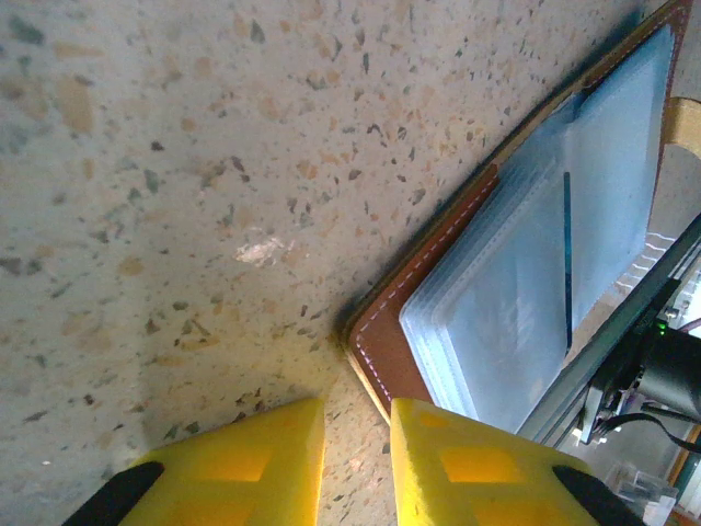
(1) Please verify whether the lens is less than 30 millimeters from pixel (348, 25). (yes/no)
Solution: no
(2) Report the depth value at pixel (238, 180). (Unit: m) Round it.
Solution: 0.06 meters.
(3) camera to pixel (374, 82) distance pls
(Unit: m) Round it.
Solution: Looks like 0.07 meters.
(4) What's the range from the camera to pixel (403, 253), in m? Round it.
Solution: Looks like 0.10 meters.
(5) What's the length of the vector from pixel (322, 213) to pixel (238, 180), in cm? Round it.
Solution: Best guess: 2 centimeters.
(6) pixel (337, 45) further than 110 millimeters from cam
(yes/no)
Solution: no
